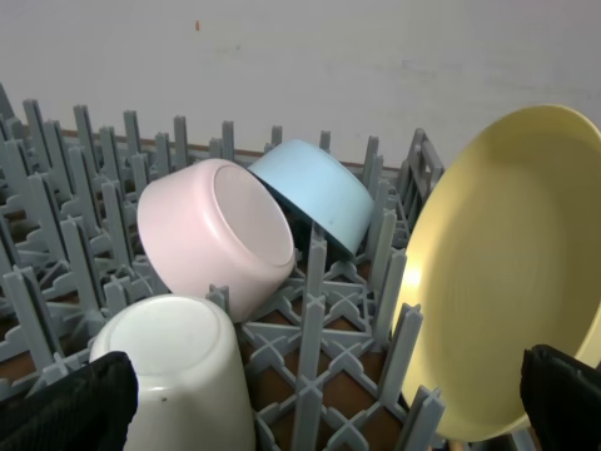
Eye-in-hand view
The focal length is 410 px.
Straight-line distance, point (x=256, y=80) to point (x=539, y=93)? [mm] Close to 388 mm.
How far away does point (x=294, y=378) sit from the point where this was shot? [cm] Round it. Looks like 27 cm.
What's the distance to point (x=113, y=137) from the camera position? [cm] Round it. Looks like 43 cm.
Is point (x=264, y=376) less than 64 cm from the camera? Yep.
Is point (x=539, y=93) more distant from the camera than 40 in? Nope.
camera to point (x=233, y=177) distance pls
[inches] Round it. It's 11 in away.
